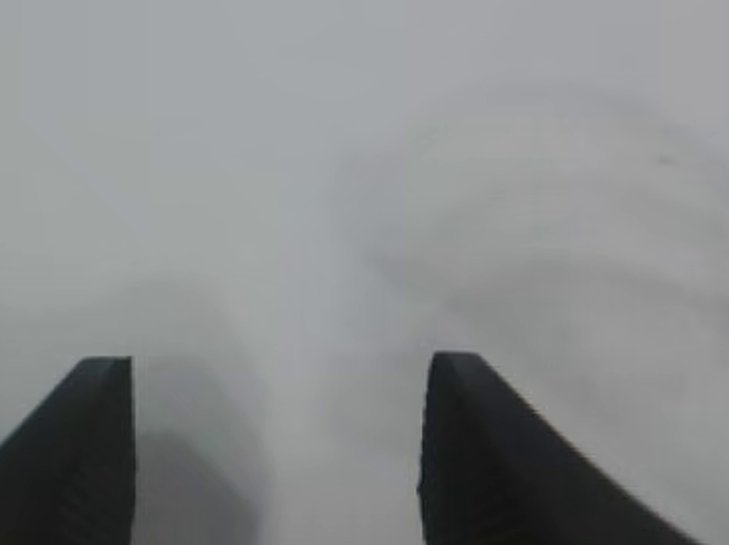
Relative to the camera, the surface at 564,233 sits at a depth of 20.0 centimetres.
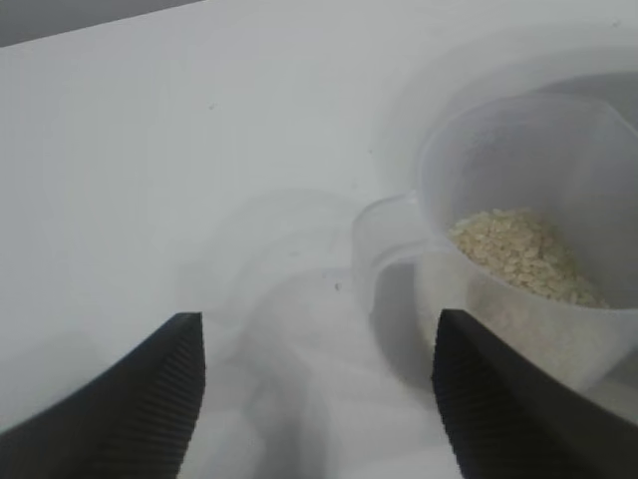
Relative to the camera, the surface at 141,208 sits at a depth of 23.2 centimetres.
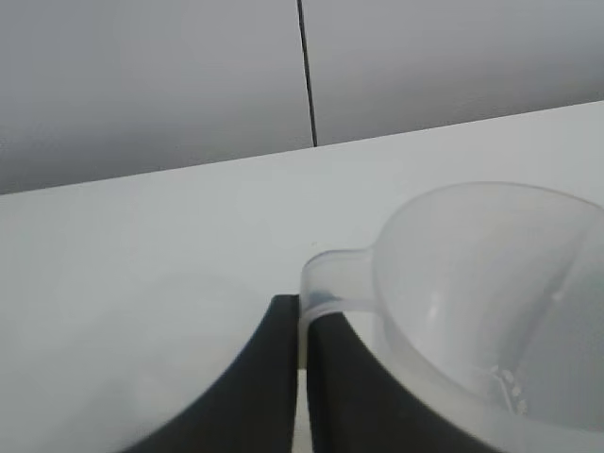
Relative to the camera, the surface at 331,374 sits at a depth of 8.3 centimetres.
